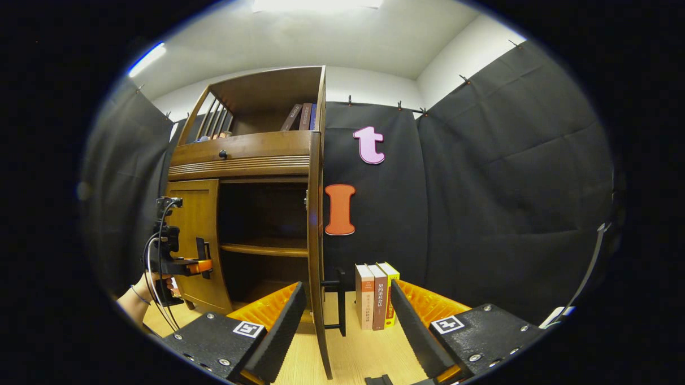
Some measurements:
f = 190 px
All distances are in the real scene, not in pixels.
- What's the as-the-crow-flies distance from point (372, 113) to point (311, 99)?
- About 544 mm
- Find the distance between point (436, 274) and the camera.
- About 901 mm
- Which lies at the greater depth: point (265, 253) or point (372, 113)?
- Point (372, 113)
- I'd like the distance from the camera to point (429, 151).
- About 1156 mm
